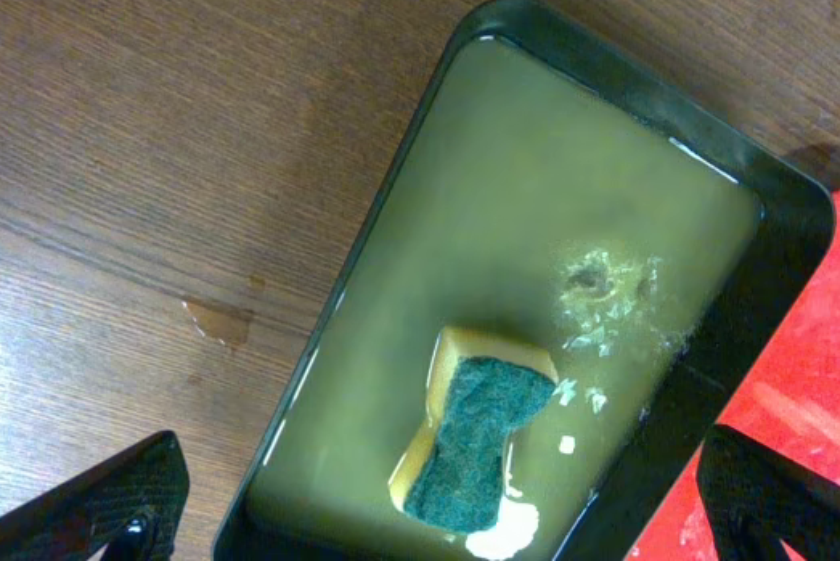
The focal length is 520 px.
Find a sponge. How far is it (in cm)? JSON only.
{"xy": [493, 378], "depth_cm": 23.0}
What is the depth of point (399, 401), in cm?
25.7
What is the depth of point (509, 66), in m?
0.220
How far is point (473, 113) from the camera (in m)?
0.224
